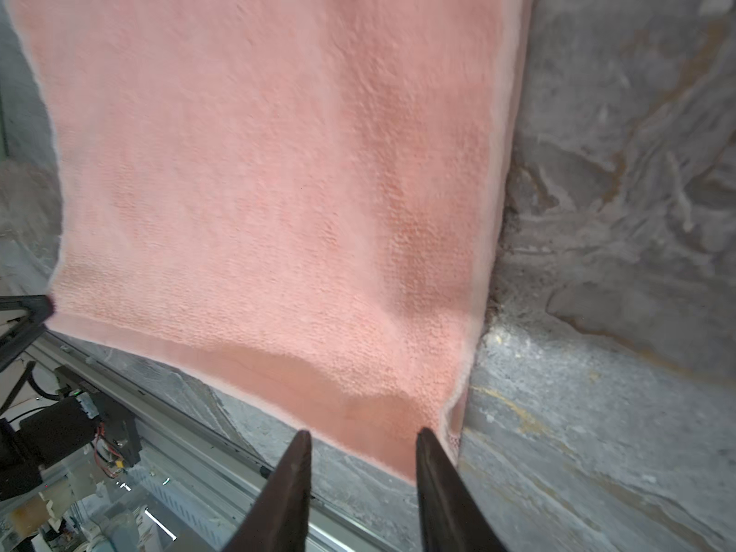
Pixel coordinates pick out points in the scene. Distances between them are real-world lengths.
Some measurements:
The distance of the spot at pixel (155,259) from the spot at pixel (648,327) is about 25.0 cm.
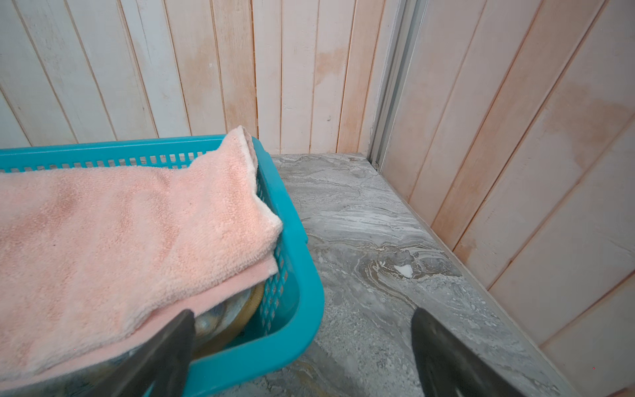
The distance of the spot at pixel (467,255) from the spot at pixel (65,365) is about 44.2 cm.
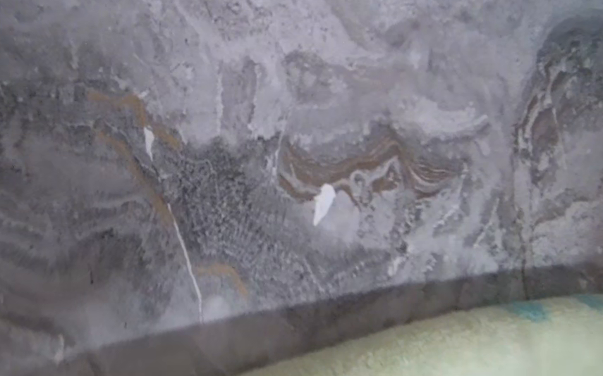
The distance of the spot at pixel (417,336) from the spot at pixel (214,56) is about 10.6 cm.
